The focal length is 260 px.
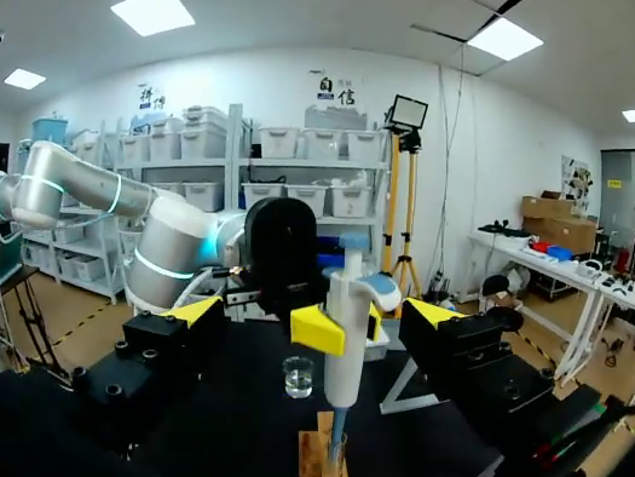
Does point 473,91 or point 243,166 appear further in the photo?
point 473,91

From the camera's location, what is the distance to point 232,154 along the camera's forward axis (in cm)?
174.3

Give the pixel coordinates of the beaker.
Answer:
[299, 378]

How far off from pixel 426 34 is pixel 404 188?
1529 millimetres

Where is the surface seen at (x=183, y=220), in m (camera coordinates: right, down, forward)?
(-0.176, -0.020, 0.302)

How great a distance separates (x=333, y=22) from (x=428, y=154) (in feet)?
5.196

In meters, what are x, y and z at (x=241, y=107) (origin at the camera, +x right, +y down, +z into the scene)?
(-0.575, -0.971, 1.670)

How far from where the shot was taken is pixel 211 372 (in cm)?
53.9

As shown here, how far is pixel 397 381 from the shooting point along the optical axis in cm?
43.2

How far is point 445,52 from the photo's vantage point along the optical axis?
1.836 meters

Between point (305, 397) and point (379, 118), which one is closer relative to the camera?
point (305, 397)

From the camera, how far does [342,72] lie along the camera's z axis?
6.942 feet

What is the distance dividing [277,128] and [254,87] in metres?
0.858

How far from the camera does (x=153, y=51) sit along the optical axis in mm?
1724

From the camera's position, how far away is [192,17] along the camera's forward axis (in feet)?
4.337

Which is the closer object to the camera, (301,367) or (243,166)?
(301,367)

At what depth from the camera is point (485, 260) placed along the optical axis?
8.337 feet

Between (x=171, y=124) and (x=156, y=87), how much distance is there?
971 millimetres
